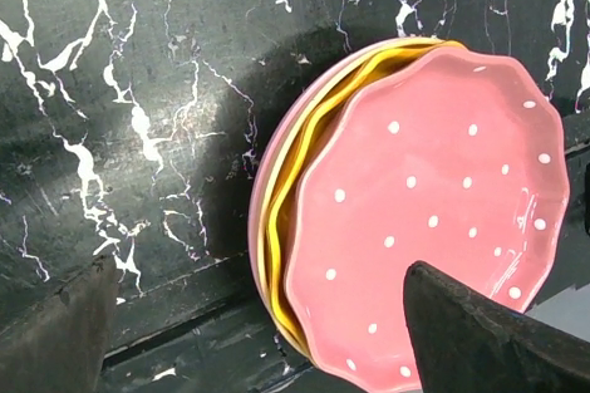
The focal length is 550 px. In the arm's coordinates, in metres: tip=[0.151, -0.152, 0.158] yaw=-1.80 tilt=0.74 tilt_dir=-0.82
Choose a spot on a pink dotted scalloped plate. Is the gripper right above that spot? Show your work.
Pink dotted scalloped plate: at (433, 186)
Spot straight below the gripper: (128, 167)
Gap right in the image ≈ 0.158 m
Gap up in the image ≈ -0.016 m
Image right, in the arm's axes = (cos(yaw), sin(yaw)) = (cos(-1.80), sin(-1.80)) = (-0.227, -0.974)
Image up, in the arm's axes = (-sin(yaw), cos(yaw)) = (0.974, -0.227)
Move = gap right × image right + gap up × image up = 0.158 × (-0.227, -0.974) + (-0.016) × (0.974, -0.227) = (-0.051, -0.150) m
New position = tip + move = (0.151, -0.152) + (-0.051, -0.150) = (0.100, -0.302) m
Distance to move = √((-0.051)² + (-0.150)²) = 0.158 m
Lined up (within 0.02 m)? 0.158 ≥ 0.02, so no
